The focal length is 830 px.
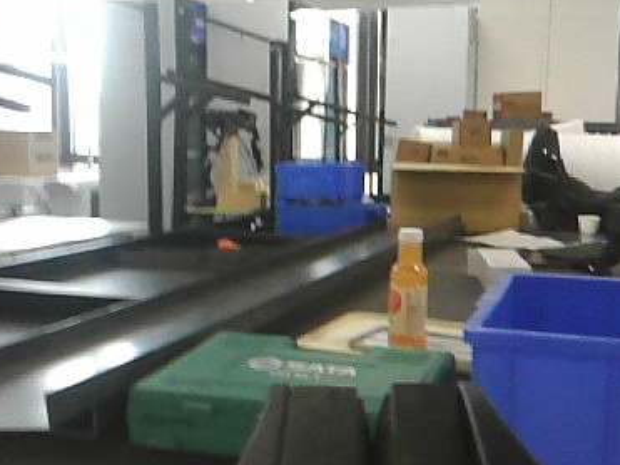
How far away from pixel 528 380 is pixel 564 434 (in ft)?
0.203

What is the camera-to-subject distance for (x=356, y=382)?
38.00 inches

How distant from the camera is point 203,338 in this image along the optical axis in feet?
3.865

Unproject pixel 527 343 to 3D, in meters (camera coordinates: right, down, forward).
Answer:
(0.211, 0.109, 0.798)

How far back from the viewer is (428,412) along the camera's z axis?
11.1cm

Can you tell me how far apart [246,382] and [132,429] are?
137 mm

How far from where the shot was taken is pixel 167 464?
957mm

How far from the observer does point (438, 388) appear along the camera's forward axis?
11.8 centimetres

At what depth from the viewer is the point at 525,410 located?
81.6 cm

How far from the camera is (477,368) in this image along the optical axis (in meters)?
0.831

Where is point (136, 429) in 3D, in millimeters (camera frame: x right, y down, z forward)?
(-197, 224, 970)

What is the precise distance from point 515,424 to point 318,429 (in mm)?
759

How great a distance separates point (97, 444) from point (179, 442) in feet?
0.370

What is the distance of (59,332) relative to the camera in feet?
4.508

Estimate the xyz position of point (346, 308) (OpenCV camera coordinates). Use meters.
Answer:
(0.072, 0.153, 1.667)

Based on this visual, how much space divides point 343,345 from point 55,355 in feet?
1.451

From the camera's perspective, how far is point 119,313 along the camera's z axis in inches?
59.80
